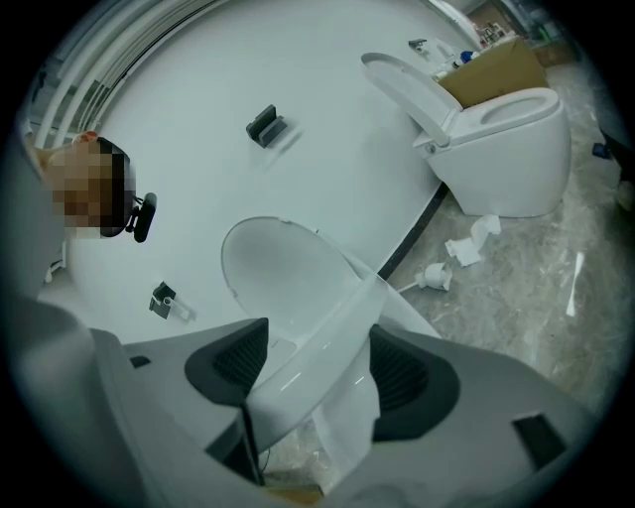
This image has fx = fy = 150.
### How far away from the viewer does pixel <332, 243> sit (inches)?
17.0 inches

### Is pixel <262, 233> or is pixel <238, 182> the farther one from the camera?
pixel <238, 182>

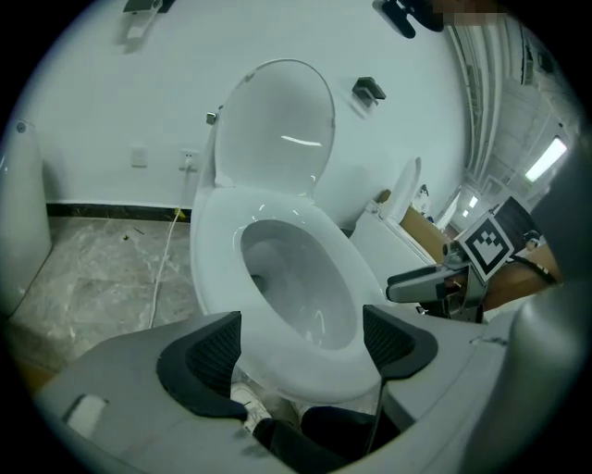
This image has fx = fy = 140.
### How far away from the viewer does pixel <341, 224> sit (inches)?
50.5 inches

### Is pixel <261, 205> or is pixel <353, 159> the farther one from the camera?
pixel <353, 159>

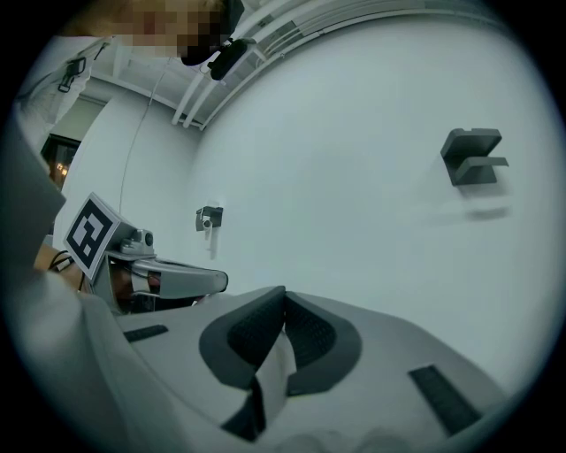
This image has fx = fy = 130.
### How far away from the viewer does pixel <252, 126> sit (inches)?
29.2 inches

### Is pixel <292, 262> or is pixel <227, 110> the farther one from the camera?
pixel <227, 110>

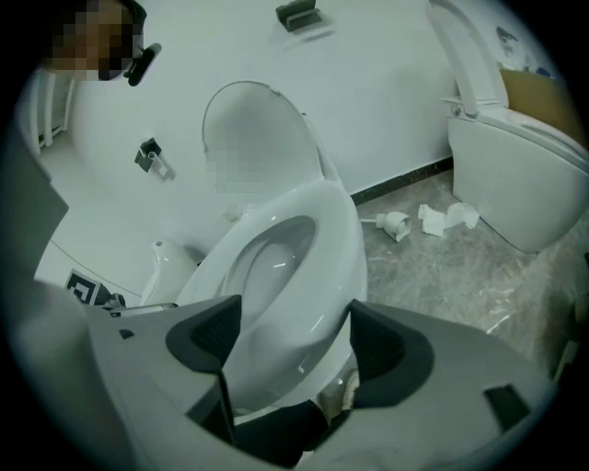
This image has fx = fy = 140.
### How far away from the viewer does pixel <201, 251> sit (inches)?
48.1 inches

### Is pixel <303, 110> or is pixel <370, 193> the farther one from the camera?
pixel <370, 193>

